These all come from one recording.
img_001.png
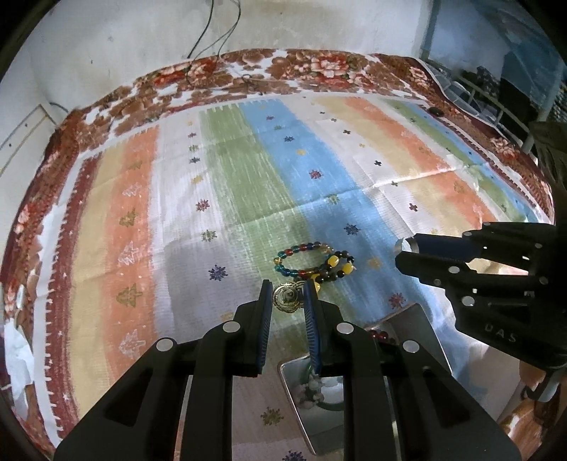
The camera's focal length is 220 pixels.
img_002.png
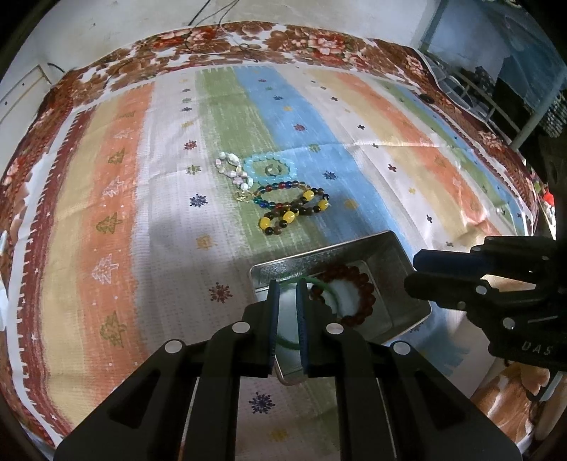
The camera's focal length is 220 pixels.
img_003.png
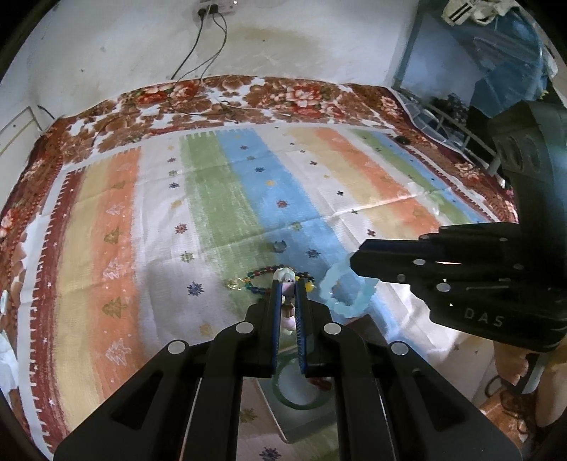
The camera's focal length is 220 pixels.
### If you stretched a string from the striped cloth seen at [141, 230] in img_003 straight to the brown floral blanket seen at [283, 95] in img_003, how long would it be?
80.4 centimeters.

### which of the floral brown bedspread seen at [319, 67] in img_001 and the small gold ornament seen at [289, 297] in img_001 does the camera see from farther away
The floral brown bedspread.

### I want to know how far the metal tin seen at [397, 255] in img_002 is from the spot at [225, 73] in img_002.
58.6 centimeters.

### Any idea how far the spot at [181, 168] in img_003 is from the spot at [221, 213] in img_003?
17.7 centimeters.

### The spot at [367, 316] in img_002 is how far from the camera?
21.2 centimeters.

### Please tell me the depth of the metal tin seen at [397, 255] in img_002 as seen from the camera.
19.1 centimeters.

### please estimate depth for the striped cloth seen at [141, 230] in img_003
31.2 centimeters.

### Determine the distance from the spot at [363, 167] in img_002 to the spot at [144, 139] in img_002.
37.8 centimeters.

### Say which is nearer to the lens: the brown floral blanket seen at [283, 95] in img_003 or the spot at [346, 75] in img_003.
The brown floral blanket seen at [283, 95] in img_003.

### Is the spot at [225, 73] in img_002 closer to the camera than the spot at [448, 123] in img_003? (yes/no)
Yes.

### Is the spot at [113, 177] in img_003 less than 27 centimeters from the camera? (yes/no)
No.

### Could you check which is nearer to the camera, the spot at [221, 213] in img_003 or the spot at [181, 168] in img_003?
The spot at [221, 213] in img_003.

